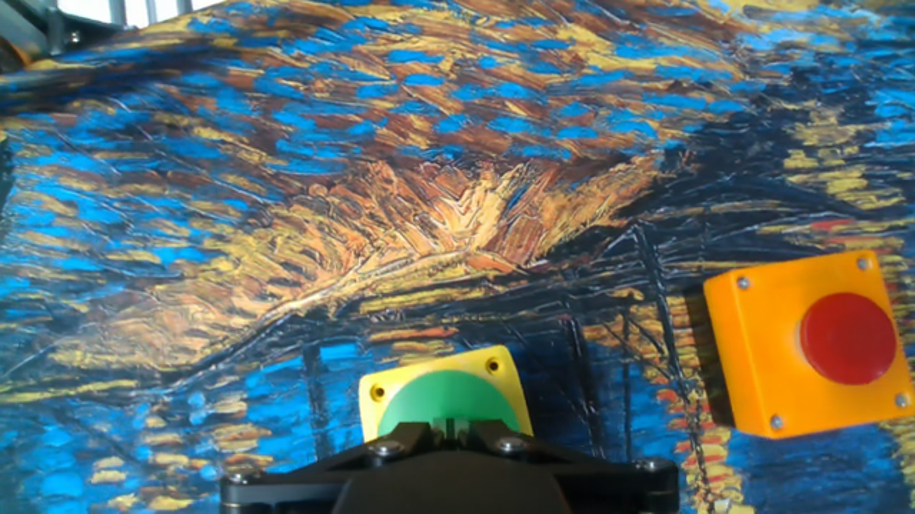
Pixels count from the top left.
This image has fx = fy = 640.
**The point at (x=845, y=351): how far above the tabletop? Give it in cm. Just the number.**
8.6

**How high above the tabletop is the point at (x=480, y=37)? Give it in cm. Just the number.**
0.0

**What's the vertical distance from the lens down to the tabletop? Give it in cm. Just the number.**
36.9

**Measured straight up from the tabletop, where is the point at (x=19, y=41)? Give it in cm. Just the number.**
3.8

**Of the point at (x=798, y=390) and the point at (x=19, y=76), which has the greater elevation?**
point at (x=798, y=390)

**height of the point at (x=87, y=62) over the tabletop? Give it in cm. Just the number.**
1.7

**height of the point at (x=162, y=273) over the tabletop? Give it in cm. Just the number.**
0.0

